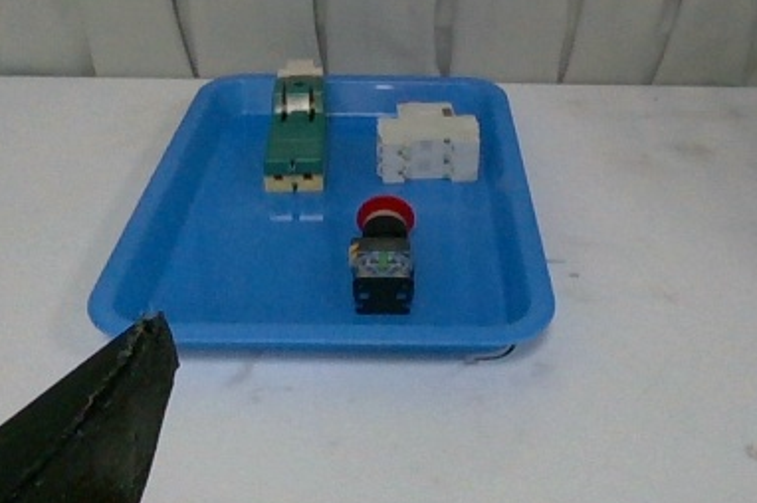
Input: From the blue tray at (240, 262), in which camera directions and by how much does the white terminal block at (425, 143) lie? Left/right, up/down, forward/back please. (Unit: centimetres) A rough figure will do.
Output: 12 to the right, 8 up, 7 forward
Input: Can you tell me if the white terminal block at (425, 143) is narrow enough for a gripper that opens to 20cm?
Output: yes
